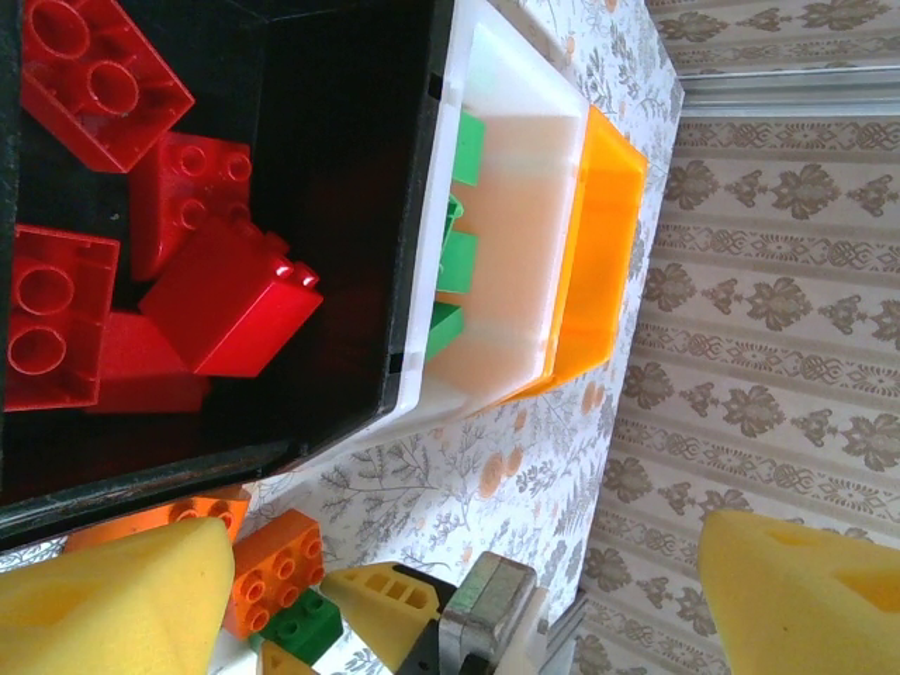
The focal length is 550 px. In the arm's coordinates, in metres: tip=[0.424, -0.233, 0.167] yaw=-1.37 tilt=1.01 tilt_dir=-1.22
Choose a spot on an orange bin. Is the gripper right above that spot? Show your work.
Orange bin: at (605, 239)
Where the gripper would land: (101, 386)
Offset right in the picture ~ 0.302 m
Offset up in the picture ~ 0.005 m
Picture right, in the arm's axes = (cos(yaw), sin(yaw)) = (cos(-1.37), sin(-1.37)) = (0.199, -0.980)
Picture up, in the arm's axes = (-sin(yaw), cos(yaw)) = (0.980, 0.199)
Move = offset right * picture right + offset up * picture up = 0.302 * (0.199, -0.980) + 0.005 * (0.980, 0.199) = (0.065, -0.295) m
Target = tip + move = (0.424, -0.233) + (0.065, -0.295) = (0.489, -0.528) m
Distance to move = sqrt(0.065**2 + (-0.295)**2) = 0.302 m
Lined up (within 0.02 m)? 0.302 >= 0.02, so no
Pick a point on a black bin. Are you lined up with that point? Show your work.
Black bin: at (352, 169)
Where the gripper would land: (101, 386)
Offset right in the picture ~ 0.075 m
Offset up in the picture ~ 0.058 m
Picture right, in the arm's axes = (cos(yaw), sin(yaw)) = (cos(-1.37), sin(-1.37)) = (0.199, -0.980)
Picture up, in the arm's axes = (-sin(yaw), cos(yaw)) = (0.980, 0.199)
Move = offset right * picture right + offset up * picture up = 0.075 * (0.199, -0.980) + 0.058 * (0.980, 0.199) = (0.072, -0.062) m
Target = tip + move = (0.424, -0.233) + (0.072, -0.062) = (0.496, -0.295) m
Distance to move = sqrt(0.072**2 + (-0.062)**2) = 0.095 m
Lined up (within 0.02 m)? 0.095 >= 0.02, so no
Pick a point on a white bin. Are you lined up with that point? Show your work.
White bin: at (521, 183)
Where the gripper would land: (101, 386)
Offset right in the picture ~ 0.194 m
Offset up in the picture ~ 0.047 m
Picture right, in the arm's axes = (cos(yaw), sin(yaw)) = (cos(-1.37), sin(-1.37)) = (0.199, -0.980)
Picture up, in the arm's axes = (-sin(yaw), cos(yaw)) = (0.980, 0.199)
Move = offset right * picture right + offset up * picture up = 0.194 * (0.199, -0.980) + 0.047 * (0.980, 0.199) = (0.085, -0.181) m
Target = tip + move = (0.424, -0.233) + (0.085, -0.181) = (0.509, -0.414) m
Distance to move = sqrt(0.085**2 + (-0.181)**2) = 0.200 m
Lined up (within 0.02 m)? 0.200 >= 0.02, so no
